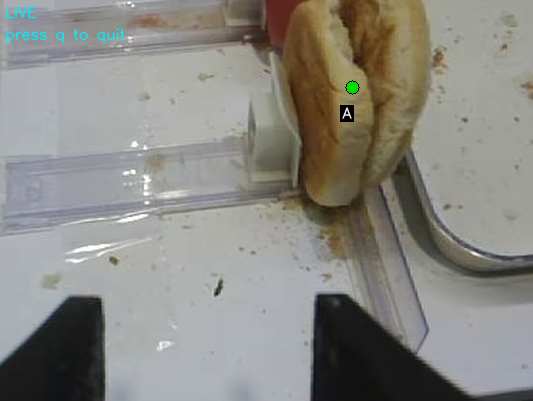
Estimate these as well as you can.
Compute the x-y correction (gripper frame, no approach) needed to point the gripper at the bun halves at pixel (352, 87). right 5.5 centimeters, up 0.8 centimeters
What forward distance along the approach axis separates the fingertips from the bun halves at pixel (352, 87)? 14.9 centimeters
